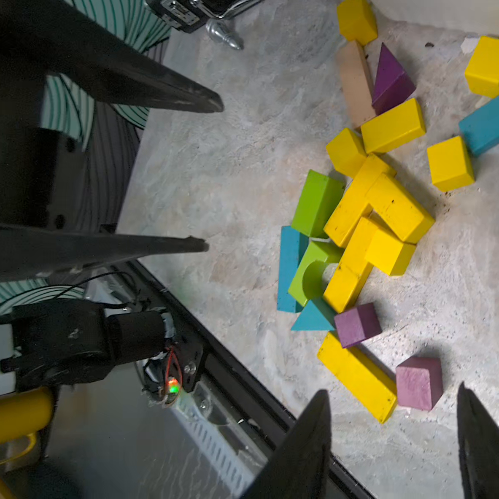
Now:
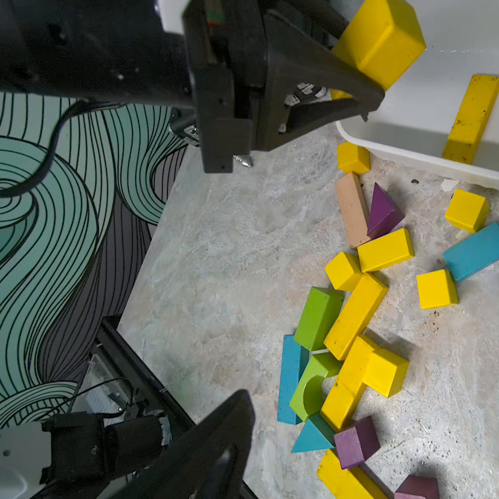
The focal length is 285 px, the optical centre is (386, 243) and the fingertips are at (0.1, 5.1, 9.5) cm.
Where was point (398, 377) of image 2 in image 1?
[404, 256]
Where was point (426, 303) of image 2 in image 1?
[437, 176]
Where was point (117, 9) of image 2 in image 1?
out of view
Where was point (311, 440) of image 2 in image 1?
[310, 321]
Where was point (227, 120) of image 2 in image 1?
out of view
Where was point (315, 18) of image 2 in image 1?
out of view
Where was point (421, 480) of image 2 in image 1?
[423, 359]
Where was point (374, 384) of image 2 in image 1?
[378, 261]
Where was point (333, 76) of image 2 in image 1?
out of view
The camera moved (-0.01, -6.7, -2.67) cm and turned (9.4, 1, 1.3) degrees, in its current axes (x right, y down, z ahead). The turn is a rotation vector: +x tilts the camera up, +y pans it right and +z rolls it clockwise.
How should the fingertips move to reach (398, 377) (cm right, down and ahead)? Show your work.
In image 1: (404, 256)
Lens distortion: small, but non-square pixels can throw off triangulation
Depth by eye ≈ 27.4 cm
Right of the camera ≈ 1.2 cm
Down from the camera ≈ 12.0 cm
From the fingertips = (right, down, depth) − fingertips = (1.2, 12.0, 27.4) − (0.1, 5.1, 9.5) = (1.1, 6.9, 17.9) cm
Between the fingers? no
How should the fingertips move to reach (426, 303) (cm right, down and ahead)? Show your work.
In image 1: (437, 176)
Lens distortion: small, but non-square pixels can throw off triangulation
Depth by eye ≈ 26.7 cm
Right of the camera ≈ 3.7 cm
Down from the camera ≈ 5.2 cm
From the fingertips = (right, down, depth) − fingertips = (3.7, 5.2, 26.7) − (0.1, 5.1, 9.5) = (3.6, 0.1, 17.2) cm
Between the fingers? no
